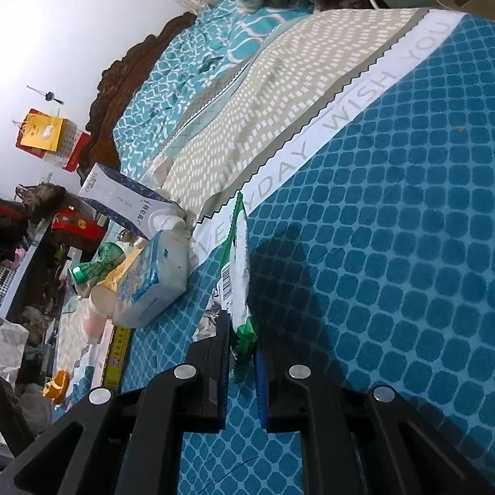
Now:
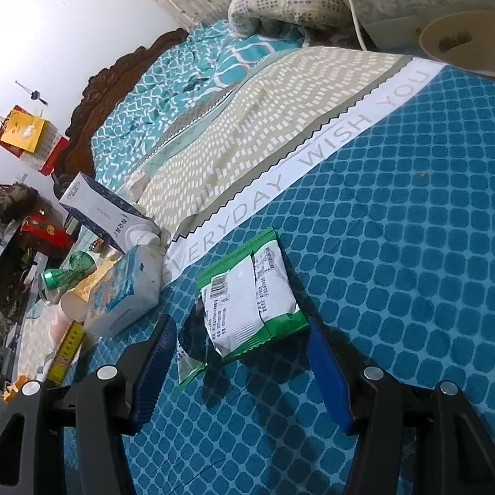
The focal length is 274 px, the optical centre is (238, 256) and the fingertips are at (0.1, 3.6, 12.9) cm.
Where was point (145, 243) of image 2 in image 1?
[169, 228]
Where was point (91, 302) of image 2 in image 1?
[118, 293]
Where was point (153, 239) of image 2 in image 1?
[178, 223]
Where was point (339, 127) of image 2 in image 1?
[362, 87]
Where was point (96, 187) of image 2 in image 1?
[114, 177]
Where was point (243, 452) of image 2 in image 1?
[276, 451]
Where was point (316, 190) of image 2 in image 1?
[345, 155]
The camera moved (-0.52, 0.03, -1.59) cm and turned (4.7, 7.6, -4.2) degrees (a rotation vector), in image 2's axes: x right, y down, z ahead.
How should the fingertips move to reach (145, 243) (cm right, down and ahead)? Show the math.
Match in image 1: (169, 228)
Lens distortion: too large to triangulate
Depth by eye ≈ 26.6 cm
Right of the camera ≈ -9.4 cm
Down from the camera ≈ -1.3 cm
Offset = (right, down, depth) - fingertips = (-9.4, -1.3, 26.6) - (0.1, 3.6, 12.9) = (-9.5, -4.9, 13.7) cm
Is that point where the fingertips would close? no
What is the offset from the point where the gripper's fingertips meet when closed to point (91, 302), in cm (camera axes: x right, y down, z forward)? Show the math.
Match in image 1: (118, 293)
Lens distortion: too large to triangulate
Depth by eye ≈ 25.3 cm
Right of the camera ≈ -15.4 cm
Down from the camera ≈ 4.8 cm
Offset = (right, down, depth) - fingertips = (-15.4, 4.8, 25.3) - (0.1, 3.6, 12.9) = (-15.5, 1.2, 12.4) cm
Is that point where the fingertips would close? no
